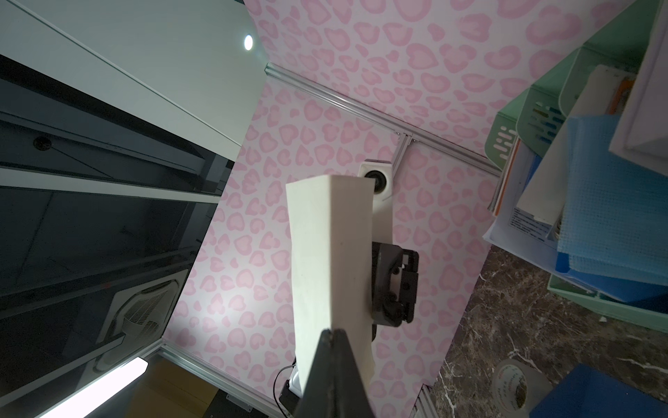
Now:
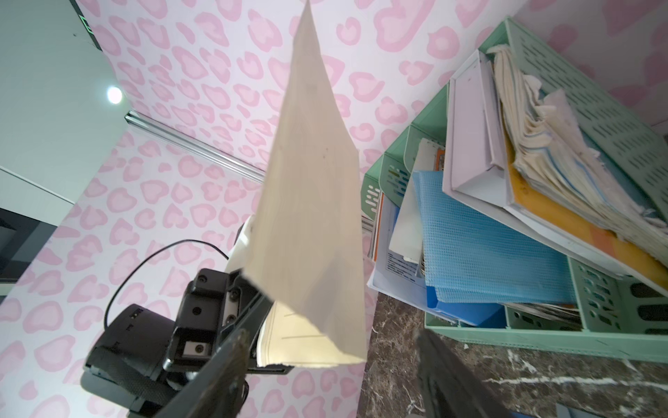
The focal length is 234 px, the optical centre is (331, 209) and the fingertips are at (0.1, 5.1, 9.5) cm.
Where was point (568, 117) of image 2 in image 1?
out of view
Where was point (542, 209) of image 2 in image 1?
out of view
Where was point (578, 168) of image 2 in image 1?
out of view
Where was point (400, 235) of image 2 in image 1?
[535, 192]
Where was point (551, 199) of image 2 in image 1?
out of view
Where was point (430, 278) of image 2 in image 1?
[565, 245]
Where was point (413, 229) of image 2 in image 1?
[555, 187]
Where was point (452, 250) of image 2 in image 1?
[607, 218]
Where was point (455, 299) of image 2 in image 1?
[597, 271]
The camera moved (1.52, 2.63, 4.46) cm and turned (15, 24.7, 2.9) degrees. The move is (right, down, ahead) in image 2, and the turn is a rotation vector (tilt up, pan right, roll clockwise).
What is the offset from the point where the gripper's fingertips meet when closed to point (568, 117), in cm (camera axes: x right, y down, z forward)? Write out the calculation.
In image 1: out of view, so can't triangulate
Depth by eye: about 19.8 cm
Right of the camera: about 20.2 cm
Down from the camera: about -7.3 cm
From the fingertips = (right, down, depth) - fingertips = (20.2, -7.3, 19.8) - (0.1, 5.1, 9.5) = (20.1, -12.4, 10.3) cm
If I closed now, would that point be between the fingertips? no
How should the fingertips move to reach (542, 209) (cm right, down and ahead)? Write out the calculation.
In image 1: out of view, so can't triangulate
Depth by eye: about 18.8 cm
Right of the camera = (x - centre x) * depth / focal length = (542 - 331) * 18.8 / 234 = 17.0 cm
Down from the camera = (y - centre y) * depth / focal length = (209 - 209) * 18.8 / 234 = 0.0 cm
From the fingertips = (right, down, depth) - fingertips = (17.0, 0.0, 18.8) - (0.1, 5.1, 9.5) = (16.9, -5.1, 9.3) cm
If I closed now, would that point be between the fingertips? no
